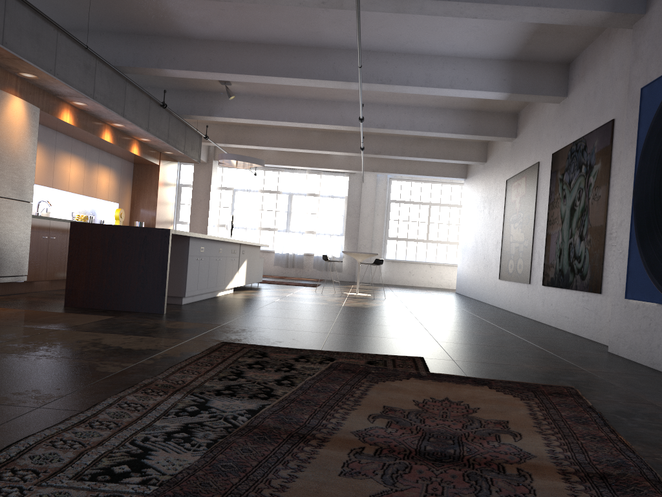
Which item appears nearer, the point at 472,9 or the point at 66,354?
the point at 66,354

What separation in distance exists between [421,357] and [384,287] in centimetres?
1312

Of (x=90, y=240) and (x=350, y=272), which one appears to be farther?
(x=350, y=272)

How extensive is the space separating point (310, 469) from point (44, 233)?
731cm

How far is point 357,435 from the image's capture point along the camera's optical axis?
7.88 ft

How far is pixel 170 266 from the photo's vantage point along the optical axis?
757 centimetres

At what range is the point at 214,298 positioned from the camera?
357 inches

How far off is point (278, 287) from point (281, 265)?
6.79 metres

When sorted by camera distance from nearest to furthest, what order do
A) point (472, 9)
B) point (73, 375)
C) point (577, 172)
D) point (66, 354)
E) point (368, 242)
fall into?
point (73, 375)
point (66, 354)
point (472, 9)
point (577, 172)
point (368, 242)

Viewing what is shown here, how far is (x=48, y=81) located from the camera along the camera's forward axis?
721cm

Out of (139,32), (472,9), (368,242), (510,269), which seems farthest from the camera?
(368,242)

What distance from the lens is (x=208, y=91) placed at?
11.7m

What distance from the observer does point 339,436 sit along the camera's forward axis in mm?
2356

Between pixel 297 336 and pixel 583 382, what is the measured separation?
100 inches

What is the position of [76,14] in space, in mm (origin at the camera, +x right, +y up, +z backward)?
(-3991, 3522, -8188)

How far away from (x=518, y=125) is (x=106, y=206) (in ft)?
27.6

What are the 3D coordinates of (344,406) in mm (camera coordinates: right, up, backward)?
(-52, -733, -2883)

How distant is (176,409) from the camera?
2636 mm

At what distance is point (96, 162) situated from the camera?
409 inches

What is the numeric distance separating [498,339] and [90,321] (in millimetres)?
4245

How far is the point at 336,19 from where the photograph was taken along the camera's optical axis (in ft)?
25.3

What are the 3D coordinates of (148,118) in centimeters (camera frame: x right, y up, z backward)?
(-361, 248, -997)

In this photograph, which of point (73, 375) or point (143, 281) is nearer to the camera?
point (73, 375)
